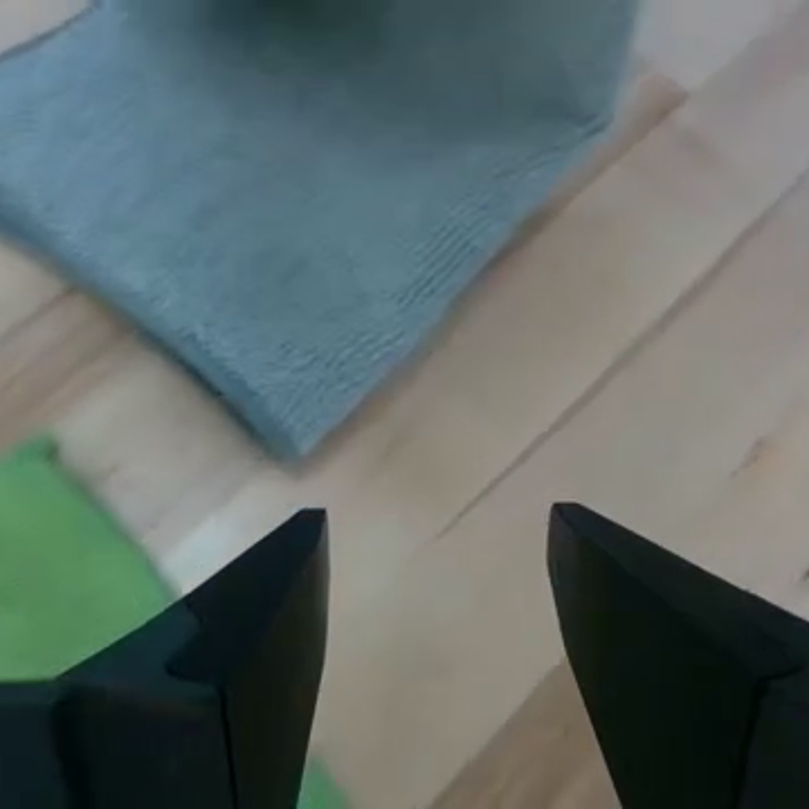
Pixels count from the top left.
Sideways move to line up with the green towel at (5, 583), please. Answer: Left by 9.8 cm
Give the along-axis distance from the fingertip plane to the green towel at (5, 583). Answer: 5.4 cm
